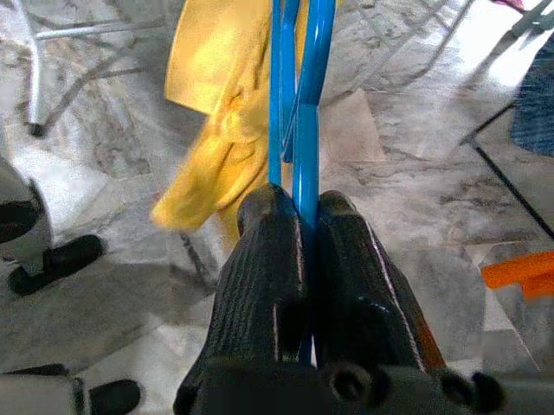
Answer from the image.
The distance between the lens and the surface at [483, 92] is 49in.
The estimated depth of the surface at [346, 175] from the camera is 38in.
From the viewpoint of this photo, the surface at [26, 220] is 18in away.
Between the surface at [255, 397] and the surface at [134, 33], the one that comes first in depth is the surface at [255, 397].
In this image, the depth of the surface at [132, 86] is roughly 37in.
